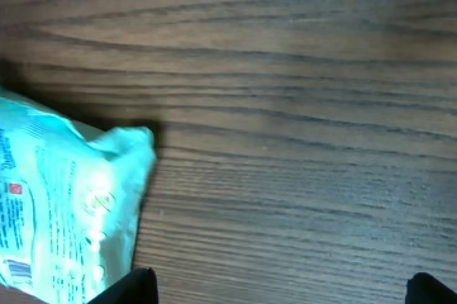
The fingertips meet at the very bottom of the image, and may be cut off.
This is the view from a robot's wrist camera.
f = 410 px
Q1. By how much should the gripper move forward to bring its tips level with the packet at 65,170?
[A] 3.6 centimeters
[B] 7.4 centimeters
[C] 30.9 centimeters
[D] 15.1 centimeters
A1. B

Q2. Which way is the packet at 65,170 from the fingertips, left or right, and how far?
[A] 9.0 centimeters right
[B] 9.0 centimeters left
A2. B

